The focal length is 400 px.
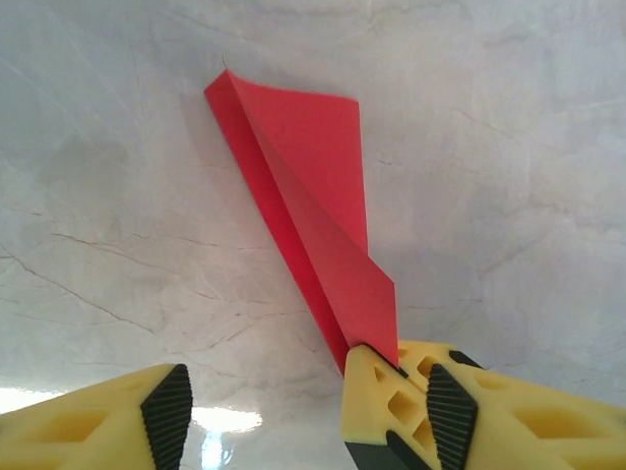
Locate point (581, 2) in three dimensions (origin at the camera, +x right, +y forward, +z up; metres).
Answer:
(0.188, 0.280, 0.163)

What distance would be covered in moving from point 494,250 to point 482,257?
1.3 cm

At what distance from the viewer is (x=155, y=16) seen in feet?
0.50

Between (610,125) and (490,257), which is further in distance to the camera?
(610,125)

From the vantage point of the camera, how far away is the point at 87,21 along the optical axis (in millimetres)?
142

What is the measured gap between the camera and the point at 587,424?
0.06 meters

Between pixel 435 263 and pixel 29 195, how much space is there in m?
0.21

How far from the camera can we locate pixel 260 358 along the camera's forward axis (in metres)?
0.20

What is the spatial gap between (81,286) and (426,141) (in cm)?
18.8

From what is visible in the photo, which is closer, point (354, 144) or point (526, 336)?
point (354, 144)

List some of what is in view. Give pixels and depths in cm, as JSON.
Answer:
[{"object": "red paper", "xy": [311, 191], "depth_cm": 19.0}]

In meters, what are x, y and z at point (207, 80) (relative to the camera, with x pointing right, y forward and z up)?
(-0.044, 0.166, 0.065)

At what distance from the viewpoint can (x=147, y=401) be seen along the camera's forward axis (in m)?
0.07

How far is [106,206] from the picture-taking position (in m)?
0.15

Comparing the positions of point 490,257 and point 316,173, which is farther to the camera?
point 490,257

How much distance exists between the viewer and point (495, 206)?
0.877 feet

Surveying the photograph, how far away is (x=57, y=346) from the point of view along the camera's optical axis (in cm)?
15.2

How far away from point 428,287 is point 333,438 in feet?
0.34
